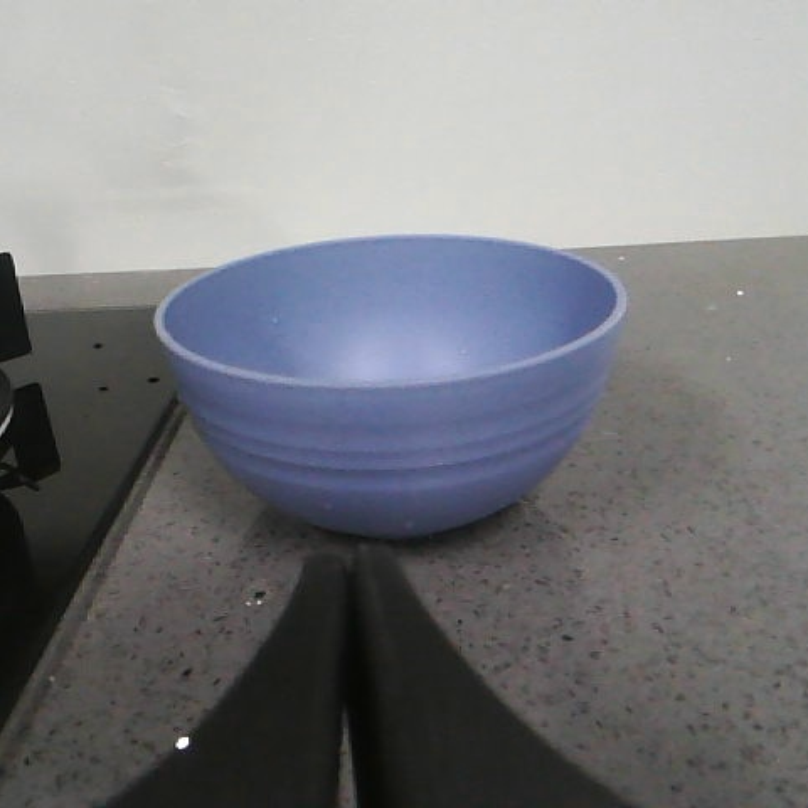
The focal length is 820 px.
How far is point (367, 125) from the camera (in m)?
0.55
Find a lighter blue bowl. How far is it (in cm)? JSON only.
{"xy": [391, 386], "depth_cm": 20.1}
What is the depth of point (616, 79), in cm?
55.0
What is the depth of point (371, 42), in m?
0.53
